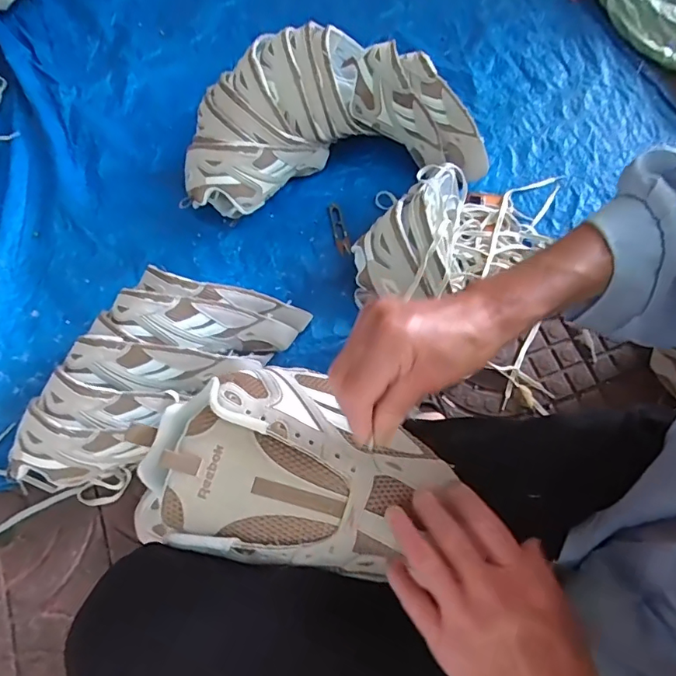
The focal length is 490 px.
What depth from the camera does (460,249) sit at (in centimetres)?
77.6

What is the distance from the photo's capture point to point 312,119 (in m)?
0.747

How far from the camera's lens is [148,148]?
35.73 inches

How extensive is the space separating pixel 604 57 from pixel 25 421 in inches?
46.54

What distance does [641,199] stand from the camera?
301 millimetres

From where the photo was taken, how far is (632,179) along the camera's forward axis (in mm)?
308

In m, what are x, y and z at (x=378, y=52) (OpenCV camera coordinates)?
(0.061, -0.430, 0.737)

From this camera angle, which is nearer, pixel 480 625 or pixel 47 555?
pixel 480 625

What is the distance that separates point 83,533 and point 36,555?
0.199 feet

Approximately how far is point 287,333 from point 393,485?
38.9 cm

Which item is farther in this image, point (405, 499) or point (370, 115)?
point (370, 115)

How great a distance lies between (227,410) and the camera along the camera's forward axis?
32.9cm

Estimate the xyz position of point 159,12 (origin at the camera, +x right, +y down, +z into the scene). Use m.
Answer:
(-0.364, -0.665, 0.998)

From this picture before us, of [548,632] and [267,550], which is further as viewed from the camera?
[267,550]

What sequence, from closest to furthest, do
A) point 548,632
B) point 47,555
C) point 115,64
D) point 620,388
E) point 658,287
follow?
point 548,632, point 658,287, point 47,555, point 620,388, point 115,64

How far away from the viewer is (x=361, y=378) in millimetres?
259

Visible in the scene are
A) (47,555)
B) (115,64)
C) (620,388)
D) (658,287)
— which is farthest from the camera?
(115,64)

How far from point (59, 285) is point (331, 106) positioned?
51.2cm

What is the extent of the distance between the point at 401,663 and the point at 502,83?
39.04 inches

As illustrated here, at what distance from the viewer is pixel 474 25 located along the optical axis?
3.248 ft

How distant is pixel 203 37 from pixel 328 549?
40.35 inches

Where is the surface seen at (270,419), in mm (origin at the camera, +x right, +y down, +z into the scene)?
(-46, 56, 332)

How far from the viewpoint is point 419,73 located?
719mm
